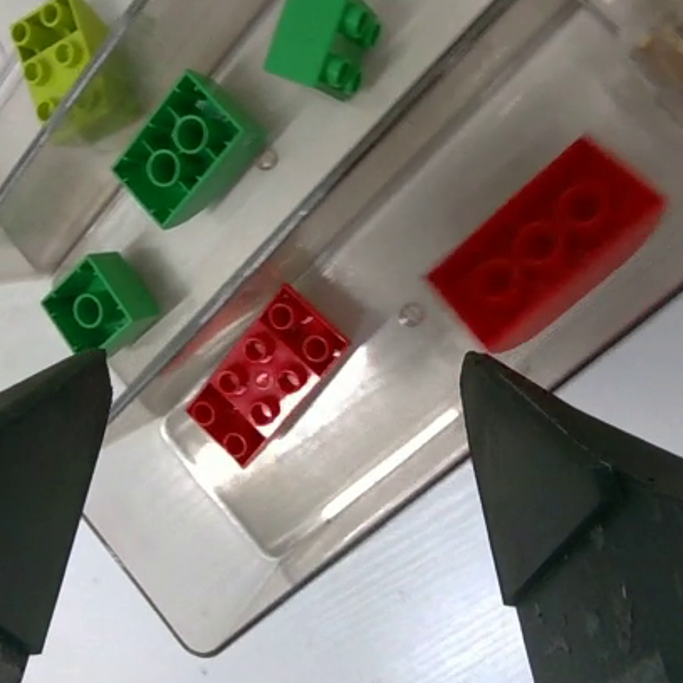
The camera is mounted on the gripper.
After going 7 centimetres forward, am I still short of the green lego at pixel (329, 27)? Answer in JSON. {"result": true}
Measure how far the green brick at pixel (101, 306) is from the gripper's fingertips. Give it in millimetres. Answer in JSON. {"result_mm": 124}
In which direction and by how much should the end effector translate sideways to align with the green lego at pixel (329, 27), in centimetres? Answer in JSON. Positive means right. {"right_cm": 1.1}
